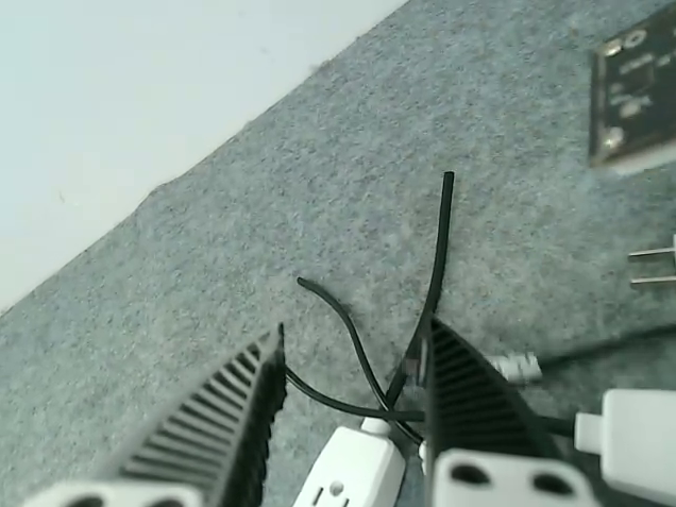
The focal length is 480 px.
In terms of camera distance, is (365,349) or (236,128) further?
(236,128)

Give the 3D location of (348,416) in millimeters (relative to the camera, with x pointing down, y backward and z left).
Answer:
(72, -213, -4)

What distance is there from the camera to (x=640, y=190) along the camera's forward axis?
206 millimetres

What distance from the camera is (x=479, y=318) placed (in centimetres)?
20.9

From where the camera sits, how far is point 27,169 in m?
0.396

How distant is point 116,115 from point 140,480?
384 millimetres

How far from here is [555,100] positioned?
0.862 feet

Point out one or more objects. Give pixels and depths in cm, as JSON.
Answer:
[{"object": "white socket", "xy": [349, 476], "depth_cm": 17.5}]

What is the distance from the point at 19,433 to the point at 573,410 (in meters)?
0.355

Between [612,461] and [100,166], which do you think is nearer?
[612,461]

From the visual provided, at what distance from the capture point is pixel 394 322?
0.230m

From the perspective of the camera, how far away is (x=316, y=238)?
296 mm

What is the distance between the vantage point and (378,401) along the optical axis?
202 mm

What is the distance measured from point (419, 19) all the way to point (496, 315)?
11.10 inches

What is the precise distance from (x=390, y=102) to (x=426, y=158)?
7.6cm

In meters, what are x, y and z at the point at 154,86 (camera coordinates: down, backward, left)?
(-0.136, -0.393, 0.150)

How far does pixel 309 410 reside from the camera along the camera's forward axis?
0.738 feet

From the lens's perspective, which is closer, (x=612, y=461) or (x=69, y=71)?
(x=612, y=461)
